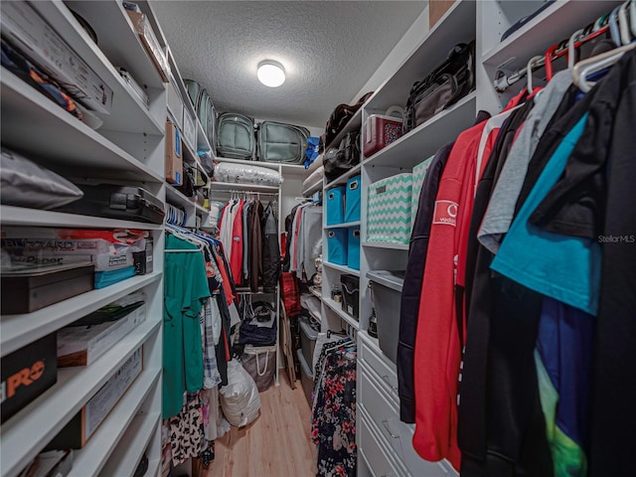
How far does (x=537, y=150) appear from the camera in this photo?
0.39 metres

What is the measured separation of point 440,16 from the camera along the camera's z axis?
850 mm

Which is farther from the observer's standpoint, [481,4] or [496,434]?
[481,4]

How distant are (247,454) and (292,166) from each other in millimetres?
2396

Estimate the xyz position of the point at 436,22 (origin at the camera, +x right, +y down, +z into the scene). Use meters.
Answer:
(0.42, -0.76, 0.83)

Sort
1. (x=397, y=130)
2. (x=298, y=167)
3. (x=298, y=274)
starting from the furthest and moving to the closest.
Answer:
1. (x=298, y=167)
2. (x=298, y=274)
3. (x=397, y=130)

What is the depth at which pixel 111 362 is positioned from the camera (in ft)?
2.27

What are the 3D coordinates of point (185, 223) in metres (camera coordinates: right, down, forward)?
(-0.95, -0.11, 1.70)

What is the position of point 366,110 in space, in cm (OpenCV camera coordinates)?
(26, -69, 129)

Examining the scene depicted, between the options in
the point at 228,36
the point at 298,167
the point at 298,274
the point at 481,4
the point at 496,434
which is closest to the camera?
the point at 496,434

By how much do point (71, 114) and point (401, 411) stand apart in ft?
3.38

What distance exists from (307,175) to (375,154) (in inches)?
64.9

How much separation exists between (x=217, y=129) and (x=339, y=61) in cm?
129

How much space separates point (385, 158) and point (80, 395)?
1.32m

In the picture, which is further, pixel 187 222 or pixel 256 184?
pixel 256 184

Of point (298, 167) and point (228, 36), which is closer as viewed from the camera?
point (228, 36)

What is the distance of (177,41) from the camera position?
5.14ft

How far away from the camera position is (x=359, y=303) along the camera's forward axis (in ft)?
4.21

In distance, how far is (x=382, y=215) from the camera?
1063mm

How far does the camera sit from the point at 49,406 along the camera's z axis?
1.64 ft

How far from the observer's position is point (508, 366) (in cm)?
41

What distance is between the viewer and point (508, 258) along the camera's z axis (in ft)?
1.21

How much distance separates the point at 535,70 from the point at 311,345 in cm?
205
